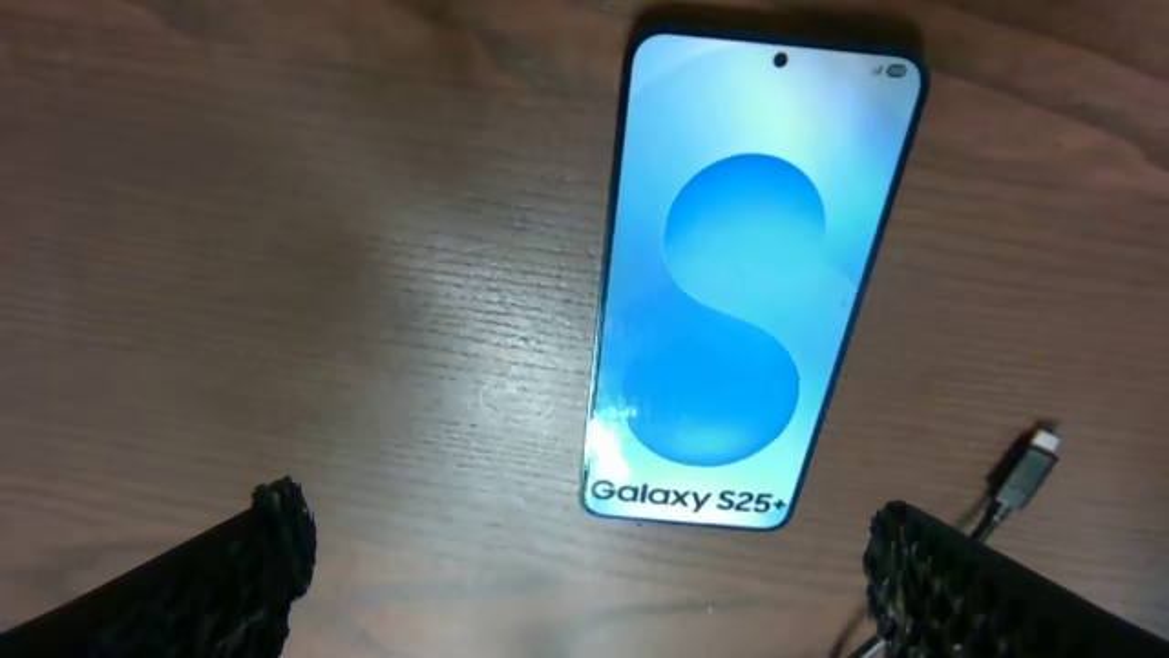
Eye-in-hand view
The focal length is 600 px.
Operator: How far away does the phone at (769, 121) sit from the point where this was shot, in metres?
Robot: 0.148 metres
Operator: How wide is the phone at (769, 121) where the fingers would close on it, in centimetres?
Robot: 7.4 centimetres
